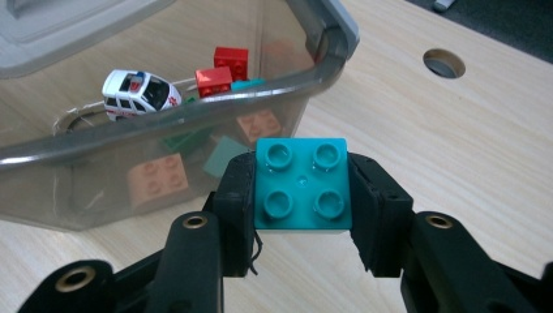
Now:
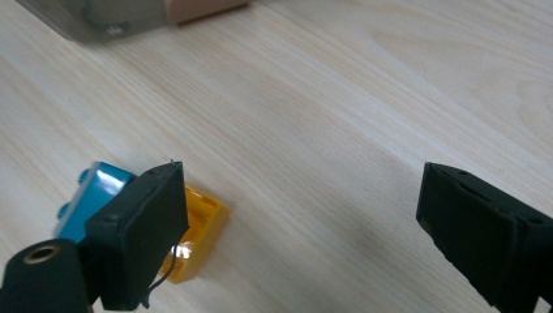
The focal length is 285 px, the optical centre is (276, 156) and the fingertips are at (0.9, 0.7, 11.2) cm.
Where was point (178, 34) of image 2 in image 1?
[138, 219]
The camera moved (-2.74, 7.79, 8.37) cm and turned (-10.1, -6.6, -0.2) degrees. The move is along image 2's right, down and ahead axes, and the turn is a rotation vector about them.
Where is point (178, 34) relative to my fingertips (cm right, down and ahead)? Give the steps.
In image 1: (138, 219)
Lens distortion: small
Without the rotation = (138, 219) rotated by (10.1, 6.6, 0.2) degrees = (179, 166)
Parallax in y = 166 - 34 = 132 px
Pixels from centre = 166 - 156 = 10 px
Depth = (focal length * move down - pixels from centre * move ahead) / parallax = (285 * 7.79 - 10 * 8.37) / 132 = (2220.15 - 83.7) / 132 = 2136.45 / 132 = 16.2 cm
Right of the camera = (x - centre x) * depth / focal length = (178 - 276) * 16.2 / 285 = -5.6 cm
Down from the camera = (y - centre y) * depth / focal length = (34 - 156) * 16.2 / 285 = -6.9 cm
From the fingertips = (right, down, depth) - fingertips = (-5.6, -6.9, 16.2) - (0.9, 0.7, 11.2) = (-6.5, -7.6, 5.0) cm
If I closed now, would that point be between the fingertips? no
